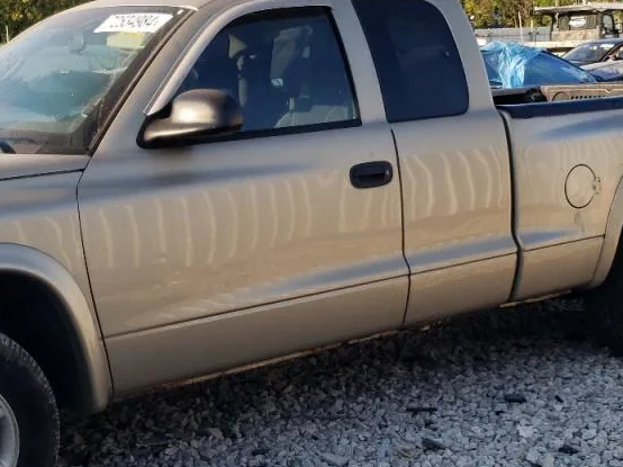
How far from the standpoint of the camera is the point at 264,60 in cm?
434

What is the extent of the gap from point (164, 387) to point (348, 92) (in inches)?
56.3

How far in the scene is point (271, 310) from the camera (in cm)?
415

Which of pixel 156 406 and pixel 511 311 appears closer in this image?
pixel 156 406

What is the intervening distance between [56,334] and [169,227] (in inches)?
21.8

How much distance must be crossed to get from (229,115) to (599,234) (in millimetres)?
2318

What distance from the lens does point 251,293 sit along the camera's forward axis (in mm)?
4096

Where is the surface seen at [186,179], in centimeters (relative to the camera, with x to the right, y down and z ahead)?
(-46, -19, 392)

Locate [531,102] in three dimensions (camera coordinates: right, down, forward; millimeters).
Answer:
(1046, -618, 5373)

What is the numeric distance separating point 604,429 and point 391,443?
3.07 feet

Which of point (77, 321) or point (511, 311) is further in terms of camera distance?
point (511, 311)

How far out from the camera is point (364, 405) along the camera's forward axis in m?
5.07

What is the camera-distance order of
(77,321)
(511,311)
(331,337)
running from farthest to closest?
1. (511,311)
2. (331,337)
3. (77,321)

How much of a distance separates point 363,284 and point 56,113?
1393mm

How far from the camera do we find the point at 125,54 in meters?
4.16

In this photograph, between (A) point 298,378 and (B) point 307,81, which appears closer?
(B) point 307,81

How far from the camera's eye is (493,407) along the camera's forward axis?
5.07 meters

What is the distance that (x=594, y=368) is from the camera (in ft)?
18.4

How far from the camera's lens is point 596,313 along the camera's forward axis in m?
5.65

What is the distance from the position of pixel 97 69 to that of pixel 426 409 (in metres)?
2.16

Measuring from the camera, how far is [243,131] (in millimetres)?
4155

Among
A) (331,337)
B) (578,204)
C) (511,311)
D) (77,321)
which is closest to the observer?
(77,321)

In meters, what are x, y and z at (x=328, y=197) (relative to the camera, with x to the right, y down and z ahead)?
(0.06, -0.14, 4.29)
